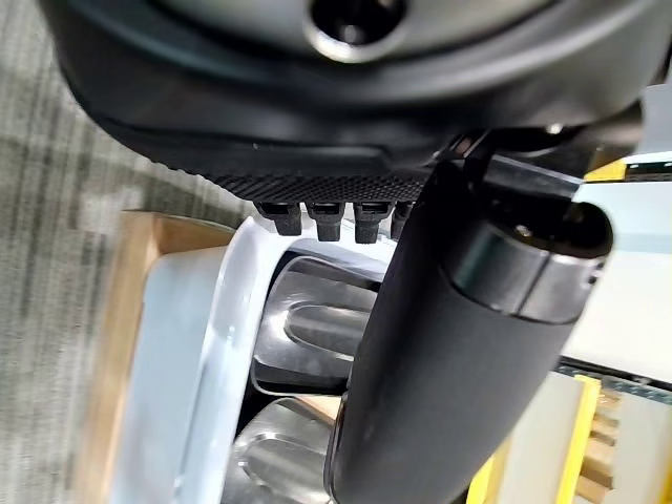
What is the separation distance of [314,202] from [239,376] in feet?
0.524

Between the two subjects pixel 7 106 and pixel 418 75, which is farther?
pixel 7 106

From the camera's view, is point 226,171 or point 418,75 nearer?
point 418,75

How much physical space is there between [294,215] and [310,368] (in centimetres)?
24.0

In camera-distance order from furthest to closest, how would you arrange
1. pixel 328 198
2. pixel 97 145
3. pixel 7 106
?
pixel 97 145 > pixel 7 106 > pixel 328 198

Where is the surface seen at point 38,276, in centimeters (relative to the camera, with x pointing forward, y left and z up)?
(46.1, 45.4, -1.6)

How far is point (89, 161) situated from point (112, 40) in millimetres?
590

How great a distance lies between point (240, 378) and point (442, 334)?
0.185 metres

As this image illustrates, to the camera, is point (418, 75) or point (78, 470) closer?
point (418, 75)

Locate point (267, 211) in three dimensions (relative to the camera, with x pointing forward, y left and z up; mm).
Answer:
(129, 34, 22)

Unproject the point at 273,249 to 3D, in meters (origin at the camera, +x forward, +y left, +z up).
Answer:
(0.222, 0.054, 0.011)

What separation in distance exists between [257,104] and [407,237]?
0.039m

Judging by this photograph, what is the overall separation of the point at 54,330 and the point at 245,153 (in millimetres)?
615

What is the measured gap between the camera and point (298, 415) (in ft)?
1.089

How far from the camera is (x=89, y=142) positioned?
0.482 m

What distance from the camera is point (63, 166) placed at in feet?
1.525

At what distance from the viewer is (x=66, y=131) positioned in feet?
1.514

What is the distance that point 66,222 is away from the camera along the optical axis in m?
0.476

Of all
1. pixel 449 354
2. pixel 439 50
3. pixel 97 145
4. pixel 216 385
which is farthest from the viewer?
pixel 97 145

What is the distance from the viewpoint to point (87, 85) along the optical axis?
0.047 metres

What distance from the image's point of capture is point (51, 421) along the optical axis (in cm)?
49.6

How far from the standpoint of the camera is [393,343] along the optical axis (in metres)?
0.073

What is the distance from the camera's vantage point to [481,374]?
0.211 feet
